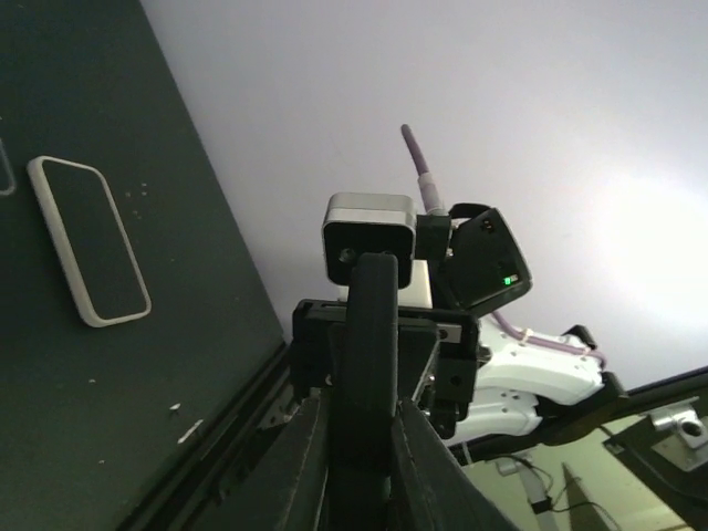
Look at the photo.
Between the surface at <229, 381> and the surface at <313, 124>, the lens is nearest to the surface at <229, 381>.
For the surface at <205, 391> versus the surface at <328, 295>, the deeper object is the surface at <328, 295>.
The estimated depth of the surface at <566, 429> from the camera is 47.4 centimetres.
The depth at the surface at <460, 176> is 72.0 centimetres.
The image puts the surface at <53, 475> at a depth of 28.1 centimetres.
Measured in 3D, the distance from the surface at <313, 124> to the surface at <53, 475> is 63.1 centimetres.
In the real scene, the surface at <460, 176> and the surface at <566, 429> are separated by 41.6 centimetres, point to point.
